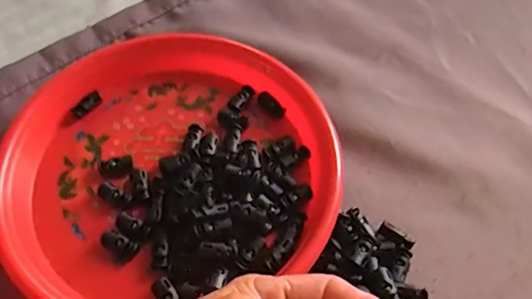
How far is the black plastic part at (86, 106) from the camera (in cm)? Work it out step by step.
Edge pixels: (73, 115), (99, 94)
True size ≈ 3.0 cm
Size in the image = sqrt((99 - 73)^2 + (115 - 94)^2) = 33 px
Focal length ≈ 510 px
Distance = focal length * true size / size in the image = 510 * 3.0 / 33 = 46.4 cm
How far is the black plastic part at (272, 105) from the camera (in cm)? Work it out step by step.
Edge pixels: (259, 93), (282, 117)
True size ≈ 2.9 cm
Size in the image = sqrt((282 - 259)^2 + (117 - 93)^2) = 33 px
Distance = focal length * true size / size in the image = 510 * 2.9 / 33 = 44.8 cm
